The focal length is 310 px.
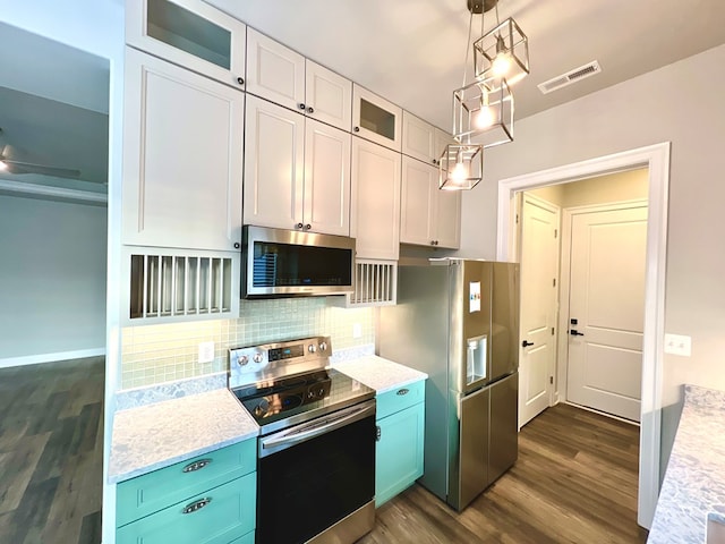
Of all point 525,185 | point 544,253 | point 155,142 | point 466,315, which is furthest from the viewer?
point 544,253

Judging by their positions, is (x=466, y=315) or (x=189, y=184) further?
(x=466, y=315)

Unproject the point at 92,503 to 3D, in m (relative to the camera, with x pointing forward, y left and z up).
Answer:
(2.00, 1.77, -1.52)

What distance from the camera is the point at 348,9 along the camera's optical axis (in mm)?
1467

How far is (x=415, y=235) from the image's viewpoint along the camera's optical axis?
246 centimetres

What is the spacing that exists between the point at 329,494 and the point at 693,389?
2.07 meters

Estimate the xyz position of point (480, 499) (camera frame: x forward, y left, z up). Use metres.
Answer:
(2.10, -0.81, -1.56)

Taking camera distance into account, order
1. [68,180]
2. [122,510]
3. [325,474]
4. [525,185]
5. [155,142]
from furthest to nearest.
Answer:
[68,180] > [525,185] > [325,474] > [155,142] > [122,510]

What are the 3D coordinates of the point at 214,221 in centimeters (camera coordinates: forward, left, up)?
(150, 73, 25)

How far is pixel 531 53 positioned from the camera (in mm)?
1711

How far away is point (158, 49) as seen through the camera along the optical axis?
1353 mm

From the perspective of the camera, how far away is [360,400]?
1747mm

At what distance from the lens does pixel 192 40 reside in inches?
60.5

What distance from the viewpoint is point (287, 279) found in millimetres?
1648

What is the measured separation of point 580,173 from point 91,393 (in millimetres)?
5588

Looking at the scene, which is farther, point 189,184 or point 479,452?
point 479,452

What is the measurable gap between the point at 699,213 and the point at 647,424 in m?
1.26

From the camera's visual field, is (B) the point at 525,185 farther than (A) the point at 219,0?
Yes

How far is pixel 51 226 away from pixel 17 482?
441 cm

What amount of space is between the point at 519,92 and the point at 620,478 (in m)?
2.92

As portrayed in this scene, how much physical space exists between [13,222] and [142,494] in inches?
234

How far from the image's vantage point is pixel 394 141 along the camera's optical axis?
230 cm

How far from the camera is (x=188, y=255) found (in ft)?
4.73
